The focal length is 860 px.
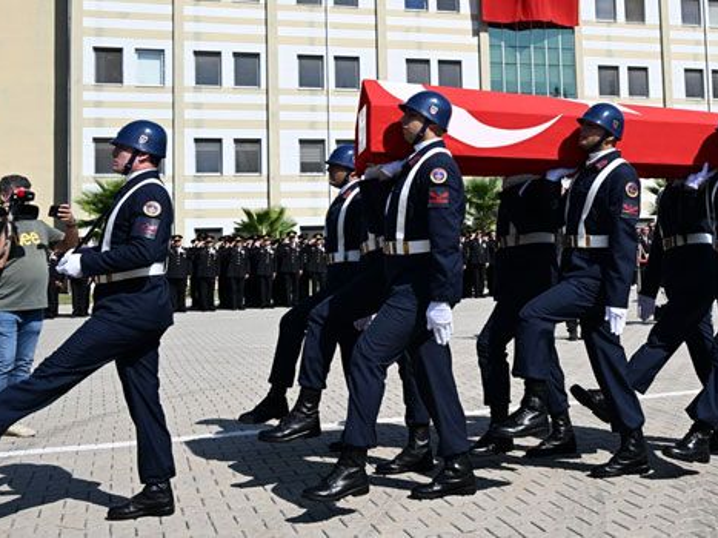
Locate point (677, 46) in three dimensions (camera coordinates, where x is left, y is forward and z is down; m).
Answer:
(-16.55, 44.23, -11.55)

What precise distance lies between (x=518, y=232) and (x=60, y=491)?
360 centimetres

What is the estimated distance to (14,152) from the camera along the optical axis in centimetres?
4211

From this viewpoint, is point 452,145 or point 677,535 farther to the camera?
point 452,145

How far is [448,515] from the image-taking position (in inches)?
184

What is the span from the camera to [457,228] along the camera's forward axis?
4.98m

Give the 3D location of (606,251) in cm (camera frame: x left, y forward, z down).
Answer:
(-163, 560, -12)

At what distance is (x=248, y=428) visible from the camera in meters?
7.28

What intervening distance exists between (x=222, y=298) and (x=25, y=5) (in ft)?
84.9

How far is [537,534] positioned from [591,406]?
190 centimetres

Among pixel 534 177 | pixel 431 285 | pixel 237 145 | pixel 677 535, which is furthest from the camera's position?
pixel 237 145

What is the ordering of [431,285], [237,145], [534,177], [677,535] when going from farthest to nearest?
[237,145]
[534,177]
[431,285]
[677,535]

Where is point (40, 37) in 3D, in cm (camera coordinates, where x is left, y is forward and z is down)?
(1573, 4277, -1144)

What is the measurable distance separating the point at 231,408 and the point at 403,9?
3516 cm

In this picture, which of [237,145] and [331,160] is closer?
[331,160]

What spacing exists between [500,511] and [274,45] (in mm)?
36570

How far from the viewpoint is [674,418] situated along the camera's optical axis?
7.14 meters

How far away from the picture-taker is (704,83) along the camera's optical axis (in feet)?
146

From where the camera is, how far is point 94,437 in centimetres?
709

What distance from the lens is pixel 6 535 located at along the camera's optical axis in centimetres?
453

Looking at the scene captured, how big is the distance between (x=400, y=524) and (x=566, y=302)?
188 cm

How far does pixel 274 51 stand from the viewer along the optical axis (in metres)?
39.1
